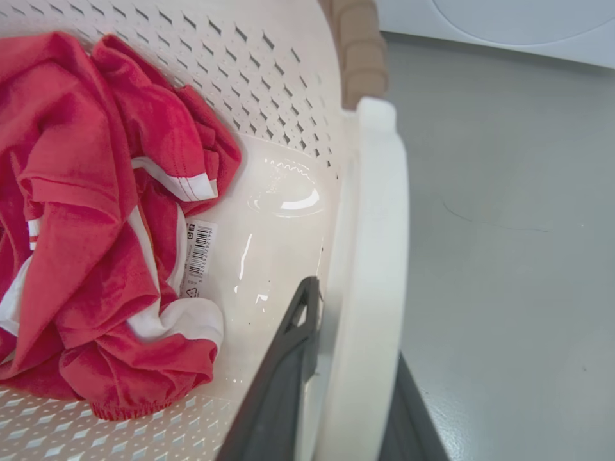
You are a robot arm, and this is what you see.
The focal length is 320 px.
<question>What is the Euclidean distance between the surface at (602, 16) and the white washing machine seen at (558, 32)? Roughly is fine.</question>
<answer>0.02 meters</answer>
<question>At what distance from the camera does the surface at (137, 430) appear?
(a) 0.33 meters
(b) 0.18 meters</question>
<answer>(b) 0.18 meters</answer>
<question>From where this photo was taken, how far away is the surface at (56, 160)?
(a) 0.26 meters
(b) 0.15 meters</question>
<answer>(b) 0.15 meters</answer>
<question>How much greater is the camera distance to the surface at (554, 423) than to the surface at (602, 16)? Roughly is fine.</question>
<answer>0.03 meters</answer>
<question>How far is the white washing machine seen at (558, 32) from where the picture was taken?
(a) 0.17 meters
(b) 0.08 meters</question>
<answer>(a) 0.17 meters</answer>
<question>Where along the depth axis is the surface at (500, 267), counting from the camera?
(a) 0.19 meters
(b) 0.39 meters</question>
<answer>(a) 0.19 meters</answer>
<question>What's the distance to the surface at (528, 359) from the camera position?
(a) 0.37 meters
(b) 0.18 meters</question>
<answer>(b) 0.18 meters</answer>
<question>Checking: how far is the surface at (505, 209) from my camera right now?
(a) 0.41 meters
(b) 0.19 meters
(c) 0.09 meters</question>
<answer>(b) 0.19 meters</answer>
